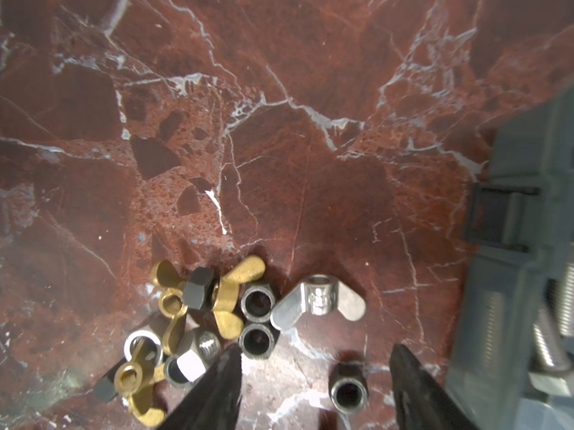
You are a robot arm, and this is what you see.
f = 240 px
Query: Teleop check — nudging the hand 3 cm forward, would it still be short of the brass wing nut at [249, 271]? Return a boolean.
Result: true
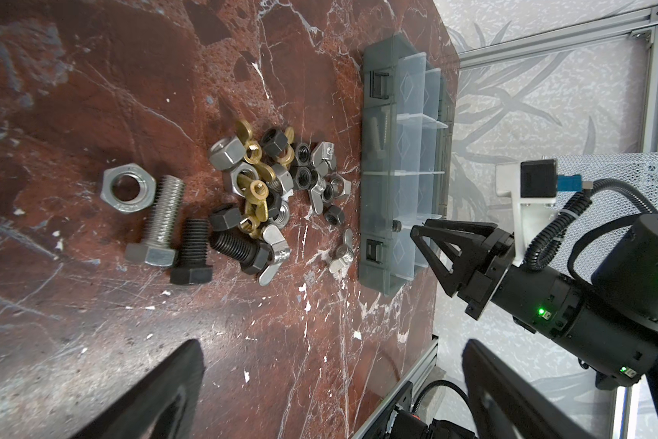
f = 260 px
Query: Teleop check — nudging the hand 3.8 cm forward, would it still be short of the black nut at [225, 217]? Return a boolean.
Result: true
